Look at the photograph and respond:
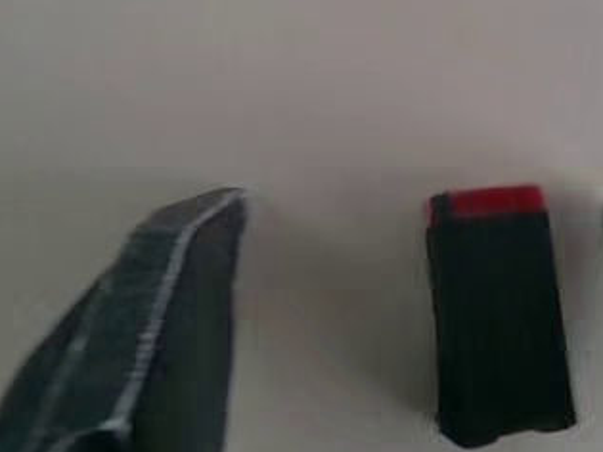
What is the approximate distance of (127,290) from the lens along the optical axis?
73 millimetres

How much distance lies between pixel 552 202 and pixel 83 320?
66 mm

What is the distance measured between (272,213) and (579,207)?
0.043m

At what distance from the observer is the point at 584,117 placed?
105mm

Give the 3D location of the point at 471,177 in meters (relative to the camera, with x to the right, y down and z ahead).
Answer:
(0.024, -0.007, 0.106)

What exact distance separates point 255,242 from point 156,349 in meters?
0.039

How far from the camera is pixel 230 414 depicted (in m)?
0.101

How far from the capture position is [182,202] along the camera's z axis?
9.9cm

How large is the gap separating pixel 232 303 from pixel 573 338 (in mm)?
46

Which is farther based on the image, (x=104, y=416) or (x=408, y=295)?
(x=408, y=295)

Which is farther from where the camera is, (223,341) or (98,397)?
(223,341)

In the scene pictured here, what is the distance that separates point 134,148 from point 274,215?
21 millimetres

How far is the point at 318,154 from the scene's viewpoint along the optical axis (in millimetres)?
107

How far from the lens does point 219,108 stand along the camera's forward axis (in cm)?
10.7

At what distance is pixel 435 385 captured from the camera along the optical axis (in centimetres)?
10.2

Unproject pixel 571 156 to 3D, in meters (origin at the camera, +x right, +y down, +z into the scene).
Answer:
(0.039, -0.010, 0.105)

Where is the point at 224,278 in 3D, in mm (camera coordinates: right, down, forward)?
(-9, 6, 97)

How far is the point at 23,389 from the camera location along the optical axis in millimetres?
66

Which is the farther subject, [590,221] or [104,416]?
[590,221]

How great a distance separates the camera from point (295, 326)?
0.341 ft
